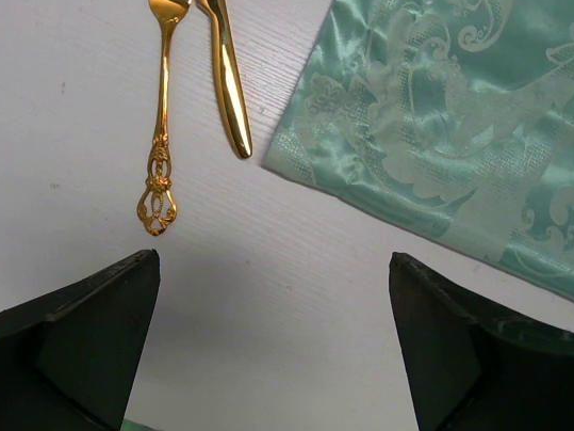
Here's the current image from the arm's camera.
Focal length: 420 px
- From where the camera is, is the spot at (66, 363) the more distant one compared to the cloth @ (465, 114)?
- no
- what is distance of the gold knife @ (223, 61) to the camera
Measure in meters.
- 0.270 m
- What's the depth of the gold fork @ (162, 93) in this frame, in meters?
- 0.270 m
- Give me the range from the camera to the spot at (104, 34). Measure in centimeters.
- 26.3 cm
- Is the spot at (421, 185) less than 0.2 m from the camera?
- no
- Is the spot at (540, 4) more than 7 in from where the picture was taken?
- yes
